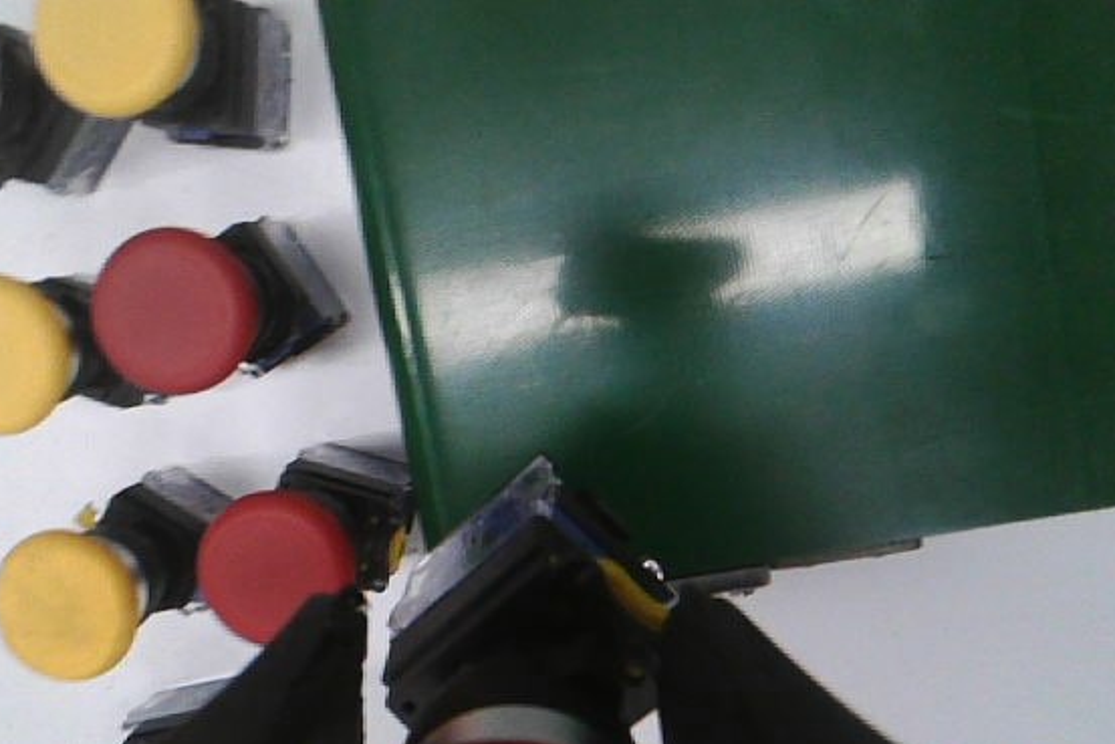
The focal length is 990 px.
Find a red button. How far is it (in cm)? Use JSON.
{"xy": [178, 309], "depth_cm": 22.7}
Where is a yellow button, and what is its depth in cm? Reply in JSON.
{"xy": [115, 57], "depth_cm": 22.2}
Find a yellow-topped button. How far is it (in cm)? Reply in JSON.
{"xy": [65, 593], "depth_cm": 24.3}
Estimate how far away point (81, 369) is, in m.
0.247
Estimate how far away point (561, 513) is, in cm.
14.0
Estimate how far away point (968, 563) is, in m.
0.285
